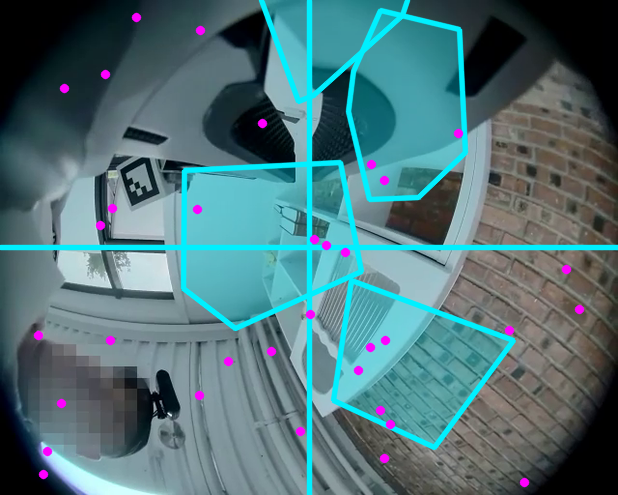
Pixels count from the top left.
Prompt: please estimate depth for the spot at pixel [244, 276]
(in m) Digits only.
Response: 1.40

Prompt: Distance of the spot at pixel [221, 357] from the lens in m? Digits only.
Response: 1.28

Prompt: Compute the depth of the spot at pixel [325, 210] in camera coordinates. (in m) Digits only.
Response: 0.93

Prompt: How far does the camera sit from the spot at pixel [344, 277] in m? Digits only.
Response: 0.36

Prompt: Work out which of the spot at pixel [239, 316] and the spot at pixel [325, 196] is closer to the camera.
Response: spot at pixel [325, 196]

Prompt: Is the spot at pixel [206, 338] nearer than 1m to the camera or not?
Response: no

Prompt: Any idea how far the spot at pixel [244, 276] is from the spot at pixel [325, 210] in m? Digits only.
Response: 1.04

